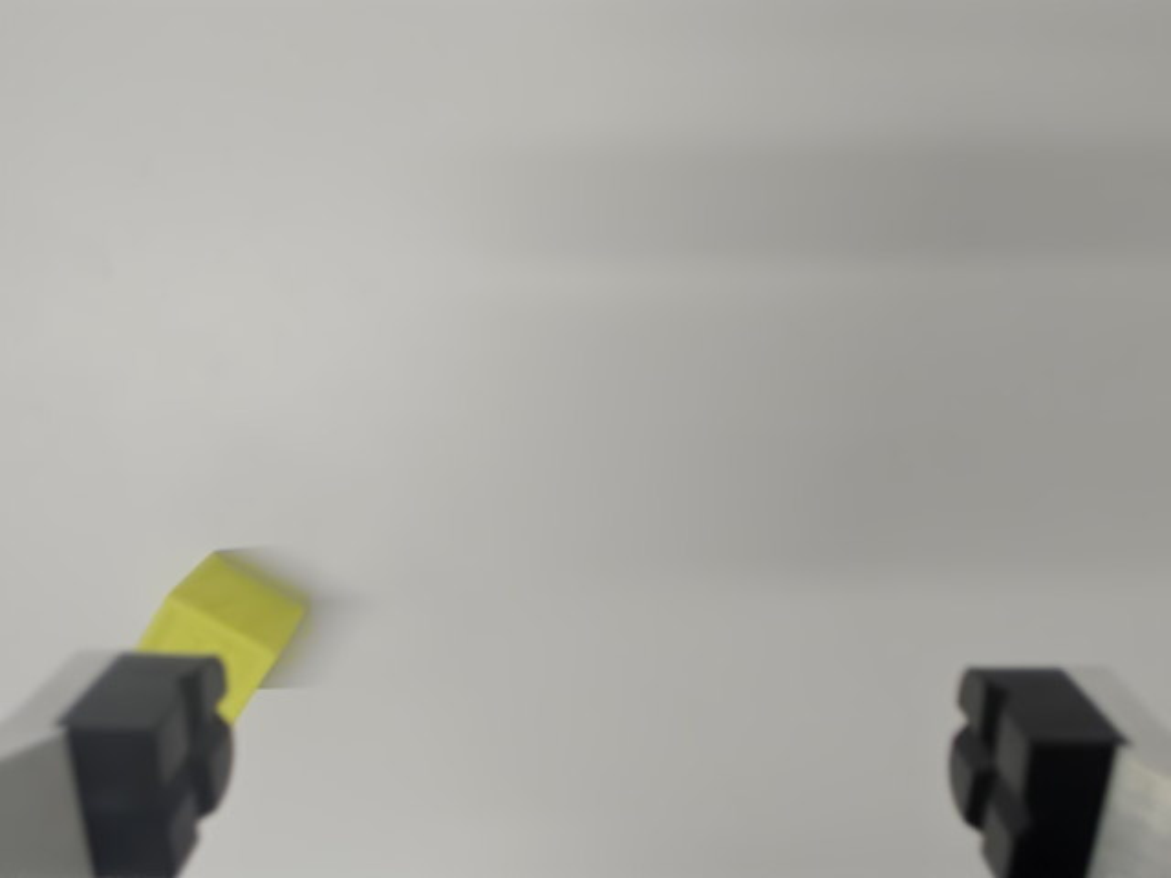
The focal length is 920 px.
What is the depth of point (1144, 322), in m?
0.453
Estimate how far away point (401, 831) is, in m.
0.498
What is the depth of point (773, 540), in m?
0.470
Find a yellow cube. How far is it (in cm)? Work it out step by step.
Location: (229, 611)
Edges: (170, 594), (273, 665)
Apparent size = √((273 − 170)² + (665 − 594)²) = 125 px
Physical size ≈ 5.4 cm
Distance from the camera = focal length × physical size ÷ apparent size = 920 × 5.4 ÷ 125 = 39.7 cm
